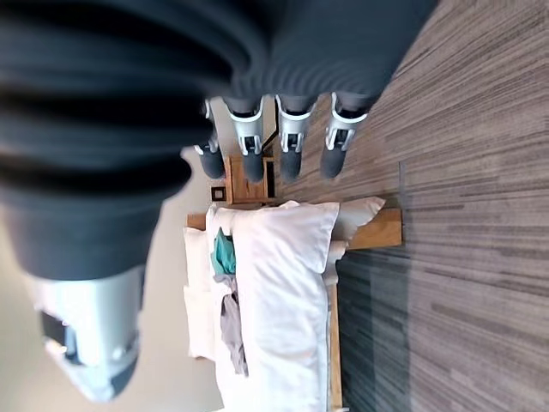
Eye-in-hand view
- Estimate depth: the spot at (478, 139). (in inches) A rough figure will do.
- about 26 inches
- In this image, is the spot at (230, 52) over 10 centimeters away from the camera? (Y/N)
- N
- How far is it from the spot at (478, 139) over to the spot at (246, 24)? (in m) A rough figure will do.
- about 0.83 meters
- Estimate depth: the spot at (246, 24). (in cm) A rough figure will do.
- about 6 centimeters
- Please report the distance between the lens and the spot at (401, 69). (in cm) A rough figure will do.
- about 87 centimeters
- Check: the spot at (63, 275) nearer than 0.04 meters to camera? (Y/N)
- N
